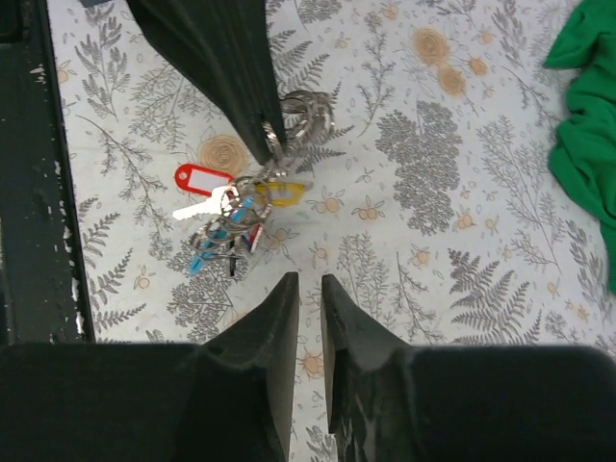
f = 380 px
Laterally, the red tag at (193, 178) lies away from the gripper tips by 0.093 meters to the left.
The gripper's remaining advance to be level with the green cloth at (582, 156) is 0.209 meters.
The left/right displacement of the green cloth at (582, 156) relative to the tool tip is 0.262 meters to the right.
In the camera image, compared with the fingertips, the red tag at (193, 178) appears higher.
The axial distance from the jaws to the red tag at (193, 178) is 0.144 meters.
